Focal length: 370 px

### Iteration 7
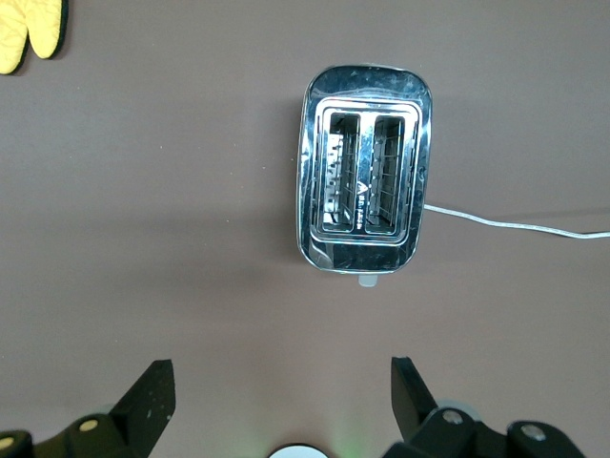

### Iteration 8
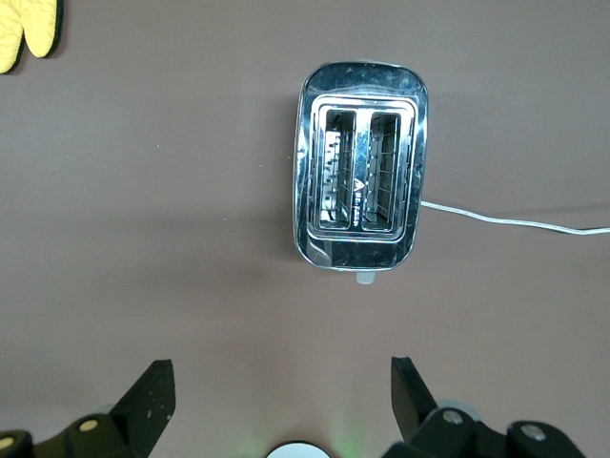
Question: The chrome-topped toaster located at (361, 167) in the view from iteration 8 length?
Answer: around 0.245 meters

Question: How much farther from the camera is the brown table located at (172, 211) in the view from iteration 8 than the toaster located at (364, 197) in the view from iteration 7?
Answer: 0.183 meters

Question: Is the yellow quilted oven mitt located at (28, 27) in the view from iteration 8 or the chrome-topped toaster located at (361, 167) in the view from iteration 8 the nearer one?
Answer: the chrome-topped toaster

